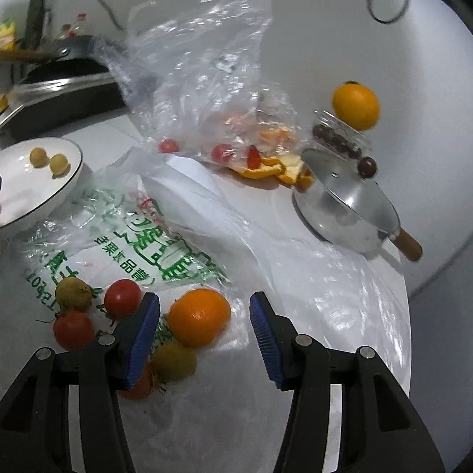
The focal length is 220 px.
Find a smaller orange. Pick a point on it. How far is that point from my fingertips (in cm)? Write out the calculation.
Where the fingertips would meet: pixel (206, 299), depth ~ 12.9 cm
Smaller orange: pixel (198, 317), depth ~ 12.2 cm
Forward = object depth - fingertip depth = 12.2 - 12.9 = -0.7 cm
Right of the fingertips ~ -0.4 cm
Down from the fingertips ~ 0.9 cm
Straight-line distance = sqrt(forward**2 + right**2 + down**2) = sqrt((-0.7)**2 + (-0.4)**2 + 0.9**2) = 1.2 cm
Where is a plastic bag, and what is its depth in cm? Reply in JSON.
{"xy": [188, 74], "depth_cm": 23.3}
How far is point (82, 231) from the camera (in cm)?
18.2
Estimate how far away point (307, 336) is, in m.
0.075
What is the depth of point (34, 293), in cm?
13.3
